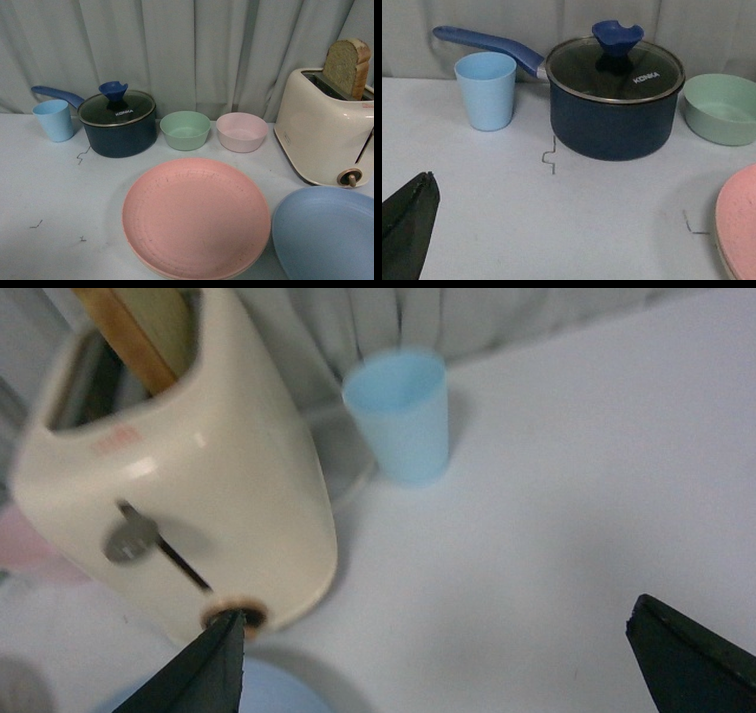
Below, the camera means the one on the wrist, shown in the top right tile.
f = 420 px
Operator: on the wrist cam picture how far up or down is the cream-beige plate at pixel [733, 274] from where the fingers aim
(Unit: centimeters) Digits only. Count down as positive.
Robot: 23.9
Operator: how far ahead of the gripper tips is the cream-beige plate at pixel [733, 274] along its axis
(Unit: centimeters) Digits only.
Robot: 14.5
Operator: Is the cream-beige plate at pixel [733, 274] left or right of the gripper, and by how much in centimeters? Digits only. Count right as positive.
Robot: 13.6
